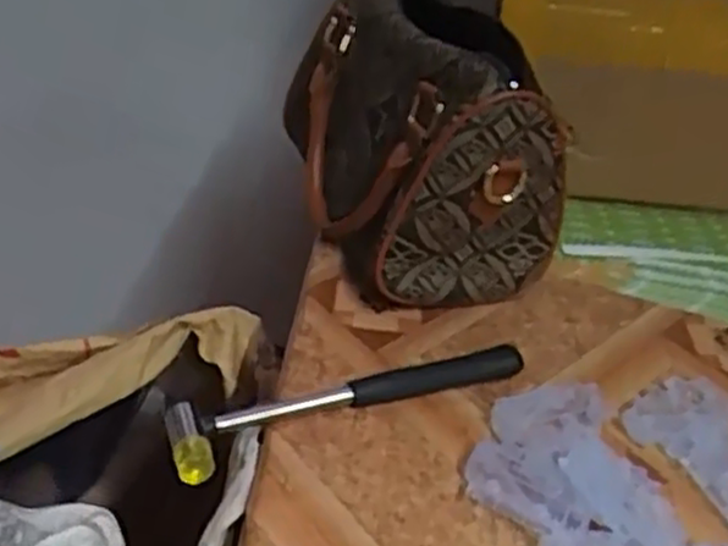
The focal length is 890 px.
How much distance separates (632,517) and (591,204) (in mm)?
357

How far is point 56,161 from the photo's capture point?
137.8 centimetres

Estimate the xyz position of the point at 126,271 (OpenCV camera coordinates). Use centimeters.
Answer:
(-36.5, -0.2, 138.0)

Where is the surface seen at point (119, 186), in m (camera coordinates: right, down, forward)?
(-0.364, -0.129, 1.334)

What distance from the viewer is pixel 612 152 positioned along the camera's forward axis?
2.415 feet

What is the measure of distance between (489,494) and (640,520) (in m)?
0.076

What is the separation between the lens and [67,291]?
1.432 m

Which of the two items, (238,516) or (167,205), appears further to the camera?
(167,205)

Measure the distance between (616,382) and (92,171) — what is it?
40.41 inches

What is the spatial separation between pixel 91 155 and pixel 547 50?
861 mm

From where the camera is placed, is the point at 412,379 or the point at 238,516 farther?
the point at 412,379

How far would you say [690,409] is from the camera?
1.727 ft

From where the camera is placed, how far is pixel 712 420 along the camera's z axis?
20.36 inches

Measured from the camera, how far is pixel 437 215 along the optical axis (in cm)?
55.4

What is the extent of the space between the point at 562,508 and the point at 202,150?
0.855m

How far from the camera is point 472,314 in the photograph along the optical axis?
0.602 metres

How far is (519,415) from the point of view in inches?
20.13

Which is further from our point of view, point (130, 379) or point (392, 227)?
point (130, 379)

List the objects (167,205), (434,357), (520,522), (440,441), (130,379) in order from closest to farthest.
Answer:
1. (520,522)
2. (440,441)
3. (434,357)
4. (130,379)
5. (167,205)

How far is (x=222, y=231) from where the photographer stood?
1.196m

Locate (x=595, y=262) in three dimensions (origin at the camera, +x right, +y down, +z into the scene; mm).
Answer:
(175, -8, 666)

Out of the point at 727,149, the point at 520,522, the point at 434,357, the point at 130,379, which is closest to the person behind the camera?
the point at 520,522

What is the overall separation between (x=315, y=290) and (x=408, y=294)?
0.222 ft
